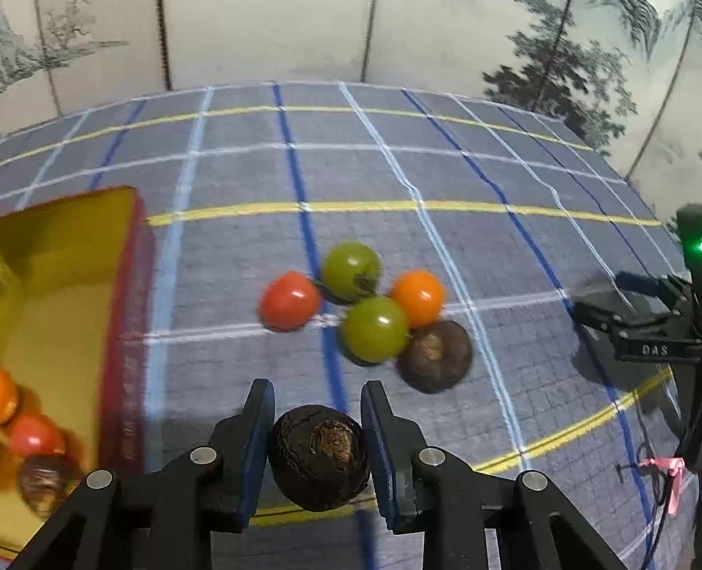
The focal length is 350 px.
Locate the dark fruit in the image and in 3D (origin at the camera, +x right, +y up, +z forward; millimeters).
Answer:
(318, 465), at (-8, -53, 92)

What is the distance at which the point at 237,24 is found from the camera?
60.9 cm

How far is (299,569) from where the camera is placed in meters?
0.121

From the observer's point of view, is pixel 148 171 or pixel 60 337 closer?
pixel 60 337

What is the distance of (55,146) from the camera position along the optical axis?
0.319m

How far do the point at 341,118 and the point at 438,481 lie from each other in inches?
16.57

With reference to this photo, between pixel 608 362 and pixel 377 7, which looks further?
pixel 377 7

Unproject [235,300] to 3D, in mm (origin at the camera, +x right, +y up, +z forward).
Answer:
(-73, -10, 212)

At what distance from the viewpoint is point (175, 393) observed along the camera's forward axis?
0.549ft

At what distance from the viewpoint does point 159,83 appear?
2.187 feet

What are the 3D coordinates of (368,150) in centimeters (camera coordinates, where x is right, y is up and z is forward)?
(2.1, 14.5, 35.7)

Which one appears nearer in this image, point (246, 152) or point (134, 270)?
point (134, 270)

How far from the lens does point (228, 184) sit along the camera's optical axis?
287 millimetres

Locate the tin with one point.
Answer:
(30, 255)

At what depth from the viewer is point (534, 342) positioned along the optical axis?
22.8 centimetres

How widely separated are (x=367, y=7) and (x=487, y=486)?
91.5 centimetres

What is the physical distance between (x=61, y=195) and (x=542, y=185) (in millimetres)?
556

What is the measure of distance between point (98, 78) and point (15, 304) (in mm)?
868

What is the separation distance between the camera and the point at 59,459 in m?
0.111
